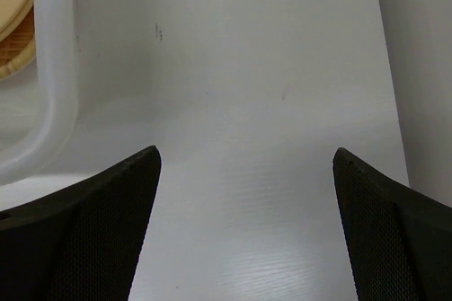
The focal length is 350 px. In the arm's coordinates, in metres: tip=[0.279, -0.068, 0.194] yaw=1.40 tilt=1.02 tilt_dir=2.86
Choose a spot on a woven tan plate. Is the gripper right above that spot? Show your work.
Woven tan plate: pixel (9, 57)
Spot straight below the gripper: (219, 157)
Error right in the image ≈ -0.171 m
Error up in the image ≈ 0.077 m
Image right, in the arm's axes = (cos(yaw), sin(yaw)) = (cos(1.40), sin(1.40)) = (0.170, 0.985)
Image up, in the arm's axes = (-sin(yaw), cos(yaw)) = (-0.985, 0.170)
Move = error right * image right + error up * image up = -0.171 * (0.170, 0.985) + 0.077 * (-0.985, 0.170) = (-0.105, -0.155) m
Target = tip + move = (0.279, -0.068) + (-0.105, -0.155) = (0.174, -0.223) m
Length of the move = sqrt((-0.105)^2 + (-0.155)^2) = 0.187 m
Lined up (within 0.02 m)? 0.187 >= 0.02, so no
